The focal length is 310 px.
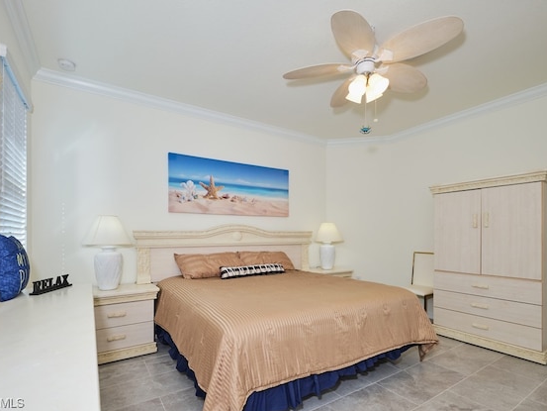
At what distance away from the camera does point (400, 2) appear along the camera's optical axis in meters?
1.96

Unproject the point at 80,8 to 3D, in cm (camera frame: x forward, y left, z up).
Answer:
(203, 127, 129)

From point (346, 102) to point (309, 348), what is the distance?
80.7 inches

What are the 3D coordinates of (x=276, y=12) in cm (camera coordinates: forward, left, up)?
(206, -2, 128)

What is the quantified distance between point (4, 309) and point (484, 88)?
408cm

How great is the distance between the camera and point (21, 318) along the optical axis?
133 cm

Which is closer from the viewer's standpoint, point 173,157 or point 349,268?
point 173,157

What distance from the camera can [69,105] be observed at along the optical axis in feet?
9.72

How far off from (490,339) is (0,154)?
4.19 metres

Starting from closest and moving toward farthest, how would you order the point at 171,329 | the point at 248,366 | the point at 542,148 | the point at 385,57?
the point at 248,366 < the point at 385,57 < the point at 171,329 < the point at 542,148

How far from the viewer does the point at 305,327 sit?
73.9 inches

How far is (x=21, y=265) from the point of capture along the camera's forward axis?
1.77 metres

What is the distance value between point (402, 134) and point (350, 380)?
10.9 feet

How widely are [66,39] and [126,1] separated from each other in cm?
73

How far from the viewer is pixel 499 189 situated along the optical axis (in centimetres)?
302

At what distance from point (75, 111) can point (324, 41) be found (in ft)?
7.90

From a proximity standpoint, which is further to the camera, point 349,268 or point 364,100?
point 349,268

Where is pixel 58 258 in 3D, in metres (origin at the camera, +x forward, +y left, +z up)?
(2.86, 1.98, -0.49)

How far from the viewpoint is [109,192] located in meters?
3.11

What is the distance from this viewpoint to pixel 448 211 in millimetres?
3404

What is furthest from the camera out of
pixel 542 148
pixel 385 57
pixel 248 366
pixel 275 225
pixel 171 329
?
pixel 275 225

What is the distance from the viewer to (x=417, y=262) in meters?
4.06

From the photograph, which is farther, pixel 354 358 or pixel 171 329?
pixel 171 329
